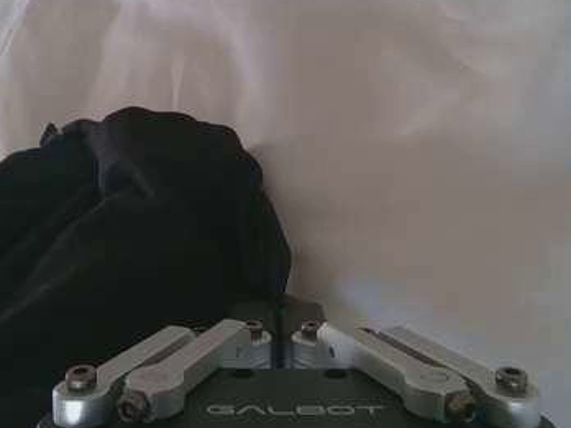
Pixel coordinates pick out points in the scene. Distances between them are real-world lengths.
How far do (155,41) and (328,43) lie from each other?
0.128 m

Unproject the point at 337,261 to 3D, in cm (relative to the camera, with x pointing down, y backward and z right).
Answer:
(1.6, -22.1, 1.7)

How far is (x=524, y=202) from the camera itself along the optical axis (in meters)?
0.199

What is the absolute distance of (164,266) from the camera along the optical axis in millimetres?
228

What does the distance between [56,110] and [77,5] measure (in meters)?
0.112

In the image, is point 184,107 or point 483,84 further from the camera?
point 184,107

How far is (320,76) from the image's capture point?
0.913ft

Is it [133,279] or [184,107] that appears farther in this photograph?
[184,107]

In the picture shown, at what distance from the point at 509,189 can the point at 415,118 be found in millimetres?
50

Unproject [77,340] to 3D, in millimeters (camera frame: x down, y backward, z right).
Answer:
(44, -222, -72)

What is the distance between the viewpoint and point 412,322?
19.4 cm

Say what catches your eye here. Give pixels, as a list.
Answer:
- black T-shirt (53, 258)

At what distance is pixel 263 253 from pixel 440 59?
0.336ft

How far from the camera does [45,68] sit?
16.69 inches

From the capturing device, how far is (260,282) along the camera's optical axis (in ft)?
0.749

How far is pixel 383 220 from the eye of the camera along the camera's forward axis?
222 millimetres

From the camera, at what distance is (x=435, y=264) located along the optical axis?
202 mm

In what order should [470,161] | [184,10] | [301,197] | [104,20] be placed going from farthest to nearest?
1. [104,20]
2. [184,10]
3. [301,197]
4. [470,161]
